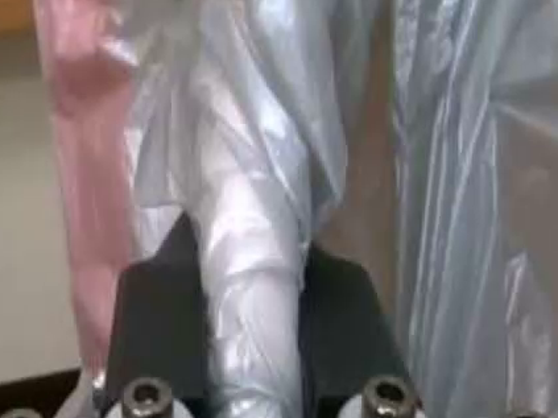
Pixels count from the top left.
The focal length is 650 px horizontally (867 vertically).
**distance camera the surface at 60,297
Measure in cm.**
32.2

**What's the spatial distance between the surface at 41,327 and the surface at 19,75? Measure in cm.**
10.4

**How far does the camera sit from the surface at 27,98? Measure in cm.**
28.2

